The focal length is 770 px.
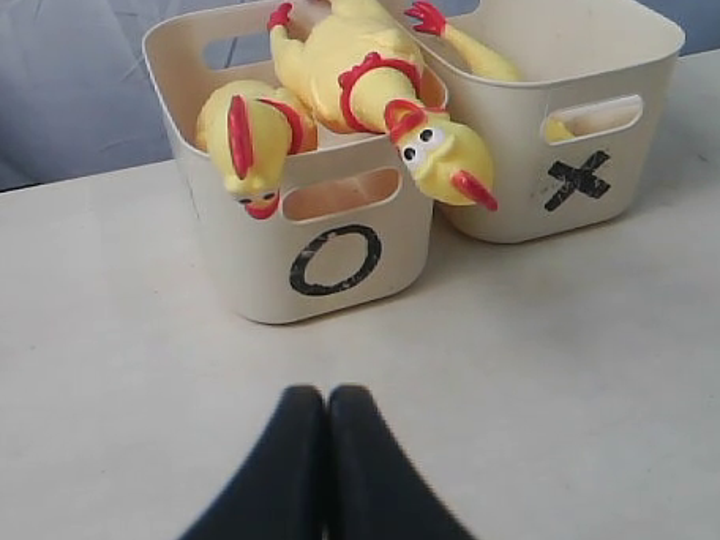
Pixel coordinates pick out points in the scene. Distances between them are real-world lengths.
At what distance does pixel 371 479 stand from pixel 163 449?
40.9 centimetres

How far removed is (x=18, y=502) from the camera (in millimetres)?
444

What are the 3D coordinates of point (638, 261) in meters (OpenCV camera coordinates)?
(0.209, -0.007, 0.599)

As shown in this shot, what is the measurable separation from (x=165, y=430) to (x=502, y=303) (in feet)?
0.818

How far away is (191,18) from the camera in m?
0.623

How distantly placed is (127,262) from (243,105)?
29.9 centimetres

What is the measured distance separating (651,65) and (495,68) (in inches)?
4.93

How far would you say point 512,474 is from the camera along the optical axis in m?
0.455

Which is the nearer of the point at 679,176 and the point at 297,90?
the point at 297,90

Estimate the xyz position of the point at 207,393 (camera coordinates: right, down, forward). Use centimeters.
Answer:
(-9.9, 8.0, 50.2)

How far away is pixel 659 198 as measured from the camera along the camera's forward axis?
66.1 cm

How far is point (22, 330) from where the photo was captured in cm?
55.0

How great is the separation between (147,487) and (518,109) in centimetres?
33.2

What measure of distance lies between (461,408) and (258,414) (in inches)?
5.00

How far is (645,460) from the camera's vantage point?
1.519 feet

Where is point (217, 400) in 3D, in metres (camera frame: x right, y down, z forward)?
(-0.092, 0.083, 0.499)

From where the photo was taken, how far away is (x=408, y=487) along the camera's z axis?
0.290 feet

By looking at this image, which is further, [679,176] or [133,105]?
[133,105]

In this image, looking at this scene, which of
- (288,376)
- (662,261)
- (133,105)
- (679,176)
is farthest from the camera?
(133,105)

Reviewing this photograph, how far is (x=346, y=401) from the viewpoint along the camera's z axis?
0.112 metres

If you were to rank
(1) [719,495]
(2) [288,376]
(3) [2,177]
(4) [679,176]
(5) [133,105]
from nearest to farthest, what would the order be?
(1) [719,495]
(2) [288,376]
(4) [679,176]
(5) [133,105]
(3) [2,177]

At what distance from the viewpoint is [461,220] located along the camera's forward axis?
0.614 metres
